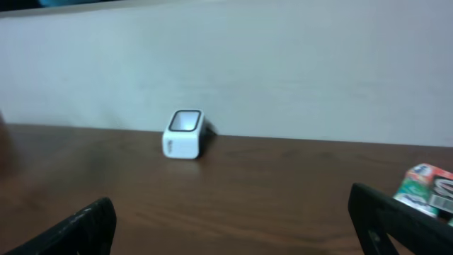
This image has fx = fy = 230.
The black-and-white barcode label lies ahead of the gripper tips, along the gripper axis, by 18.6 centimeters.
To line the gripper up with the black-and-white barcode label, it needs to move 31.2 centimeters right.
